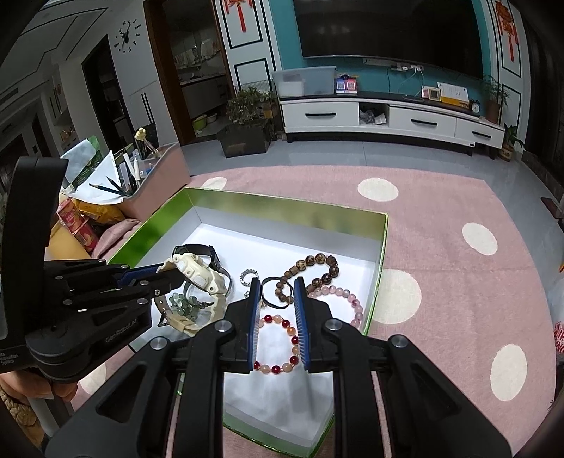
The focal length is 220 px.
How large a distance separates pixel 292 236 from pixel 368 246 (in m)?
0.093

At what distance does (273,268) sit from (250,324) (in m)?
0.174

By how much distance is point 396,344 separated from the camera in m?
0.060

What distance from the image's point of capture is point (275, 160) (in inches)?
60.90

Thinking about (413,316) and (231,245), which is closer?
(413,316)

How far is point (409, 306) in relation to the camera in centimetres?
18.5

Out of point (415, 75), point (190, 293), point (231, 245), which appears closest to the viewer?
point (190, 293)

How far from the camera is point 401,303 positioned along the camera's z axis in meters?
0.191

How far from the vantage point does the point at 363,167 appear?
0.390m

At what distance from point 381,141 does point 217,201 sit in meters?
1.688

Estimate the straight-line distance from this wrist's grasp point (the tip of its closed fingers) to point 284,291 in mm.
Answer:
104

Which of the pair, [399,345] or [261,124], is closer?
[399,345]

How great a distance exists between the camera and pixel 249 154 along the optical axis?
170.8 cm

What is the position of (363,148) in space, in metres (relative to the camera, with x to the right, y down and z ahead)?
(0.645, -0.611, 1.494)

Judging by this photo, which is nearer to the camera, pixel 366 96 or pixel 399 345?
pixel 399 345

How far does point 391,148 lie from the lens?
1.448 m

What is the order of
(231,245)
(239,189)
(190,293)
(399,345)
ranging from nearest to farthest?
(399,345)
(190,293)
(231,245)
(239,189)

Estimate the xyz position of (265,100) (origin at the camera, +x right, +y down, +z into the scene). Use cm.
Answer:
(-11.2, -110.8, 164.8)

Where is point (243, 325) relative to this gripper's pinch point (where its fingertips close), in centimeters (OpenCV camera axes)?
(-1.6, 0.3, -4.8)

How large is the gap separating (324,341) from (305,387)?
12.4cm

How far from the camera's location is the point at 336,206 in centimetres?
20.8

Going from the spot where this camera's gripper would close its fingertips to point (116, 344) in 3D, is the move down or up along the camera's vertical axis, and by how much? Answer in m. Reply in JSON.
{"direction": "down", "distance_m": 0.024}

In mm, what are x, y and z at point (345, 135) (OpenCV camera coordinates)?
(539, -755, 1593)

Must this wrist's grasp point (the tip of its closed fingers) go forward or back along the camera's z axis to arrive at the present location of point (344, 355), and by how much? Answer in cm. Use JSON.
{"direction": "back", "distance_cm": 7.1}

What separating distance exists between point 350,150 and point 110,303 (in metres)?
1.664

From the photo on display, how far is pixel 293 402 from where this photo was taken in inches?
5.49

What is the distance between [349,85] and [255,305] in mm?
1793
